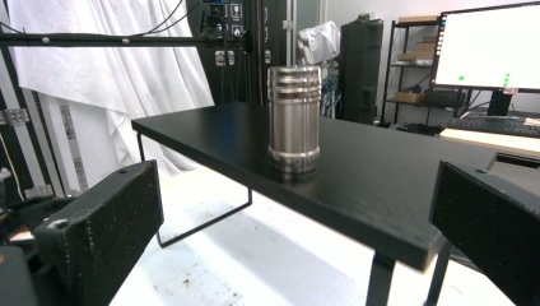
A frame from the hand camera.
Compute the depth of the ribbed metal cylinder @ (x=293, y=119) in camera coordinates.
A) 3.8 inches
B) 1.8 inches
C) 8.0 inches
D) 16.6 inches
C) 8.0 inches
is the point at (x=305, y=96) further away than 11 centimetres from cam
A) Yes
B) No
A) Yes
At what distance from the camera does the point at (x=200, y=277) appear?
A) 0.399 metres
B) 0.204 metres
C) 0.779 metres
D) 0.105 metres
A) 0.399 metres
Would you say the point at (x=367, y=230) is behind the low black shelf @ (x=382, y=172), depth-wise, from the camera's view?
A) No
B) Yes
A) No
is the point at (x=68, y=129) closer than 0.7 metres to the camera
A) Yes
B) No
B) No
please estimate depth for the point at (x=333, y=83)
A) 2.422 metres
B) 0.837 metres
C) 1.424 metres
A) 2.422 metres
